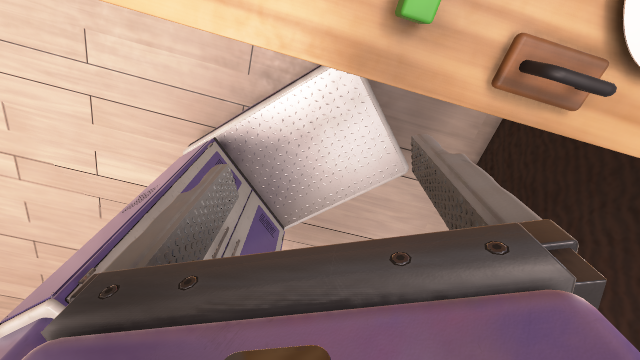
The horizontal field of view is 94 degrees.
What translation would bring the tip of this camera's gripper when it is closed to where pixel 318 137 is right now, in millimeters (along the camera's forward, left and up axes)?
(937, 6, 152)

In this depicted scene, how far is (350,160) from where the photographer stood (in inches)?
45.84

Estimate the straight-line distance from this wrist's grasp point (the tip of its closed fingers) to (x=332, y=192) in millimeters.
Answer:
1050

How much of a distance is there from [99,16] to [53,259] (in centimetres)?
138.5

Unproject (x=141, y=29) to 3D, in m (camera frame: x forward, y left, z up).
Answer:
(1.135, 0.677, 0.571)

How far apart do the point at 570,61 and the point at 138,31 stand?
132.9 cm

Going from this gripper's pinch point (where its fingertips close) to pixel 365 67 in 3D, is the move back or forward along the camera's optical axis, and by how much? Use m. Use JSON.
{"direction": "forward", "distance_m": 0.217}

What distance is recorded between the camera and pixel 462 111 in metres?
1.257

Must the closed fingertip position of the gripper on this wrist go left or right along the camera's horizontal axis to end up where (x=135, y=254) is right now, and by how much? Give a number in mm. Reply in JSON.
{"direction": "left", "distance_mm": 66}

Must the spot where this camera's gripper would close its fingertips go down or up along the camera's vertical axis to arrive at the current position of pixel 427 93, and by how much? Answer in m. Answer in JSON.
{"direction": "up", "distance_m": 0.113}

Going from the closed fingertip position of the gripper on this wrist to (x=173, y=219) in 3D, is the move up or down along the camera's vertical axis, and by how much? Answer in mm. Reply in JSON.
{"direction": "down", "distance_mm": 24}

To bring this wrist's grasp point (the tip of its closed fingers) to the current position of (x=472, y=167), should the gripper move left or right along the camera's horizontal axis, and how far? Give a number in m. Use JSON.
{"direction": "right", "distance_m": 0.063}

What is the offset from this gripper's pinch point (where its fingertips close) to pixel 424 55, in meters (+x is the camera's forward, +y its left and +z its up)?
(0.208, -0.137, 0.156)

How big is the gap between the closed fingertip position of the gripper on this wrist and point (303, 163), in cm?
99.2

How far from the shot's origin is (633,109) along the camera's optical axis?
422 millimetres

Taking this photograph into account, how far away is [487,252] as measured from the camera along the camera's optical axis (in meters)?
0.064

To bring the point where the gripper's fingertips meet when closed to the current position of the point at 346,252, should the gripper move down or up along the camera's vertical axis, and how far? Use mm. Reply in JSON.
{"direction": "down", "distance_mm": 25}

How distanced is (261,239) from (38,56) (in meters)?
1.153

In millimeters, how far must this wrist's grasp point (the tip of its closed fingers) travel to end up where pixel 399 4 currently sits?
275

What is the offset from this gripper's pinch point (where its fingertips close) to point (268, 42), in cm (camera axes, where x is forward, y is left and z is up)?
(20.5, 6.7, 17.2)
